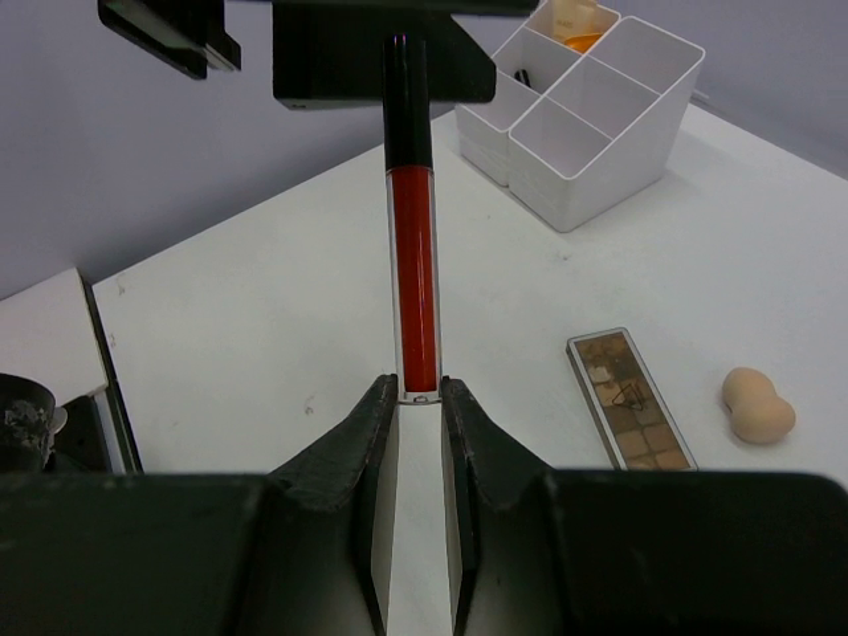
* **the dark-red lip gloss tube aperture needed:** 0.012 m
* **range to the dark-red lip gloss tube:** 0.144 m
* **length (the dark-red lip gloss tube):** 0.103 m
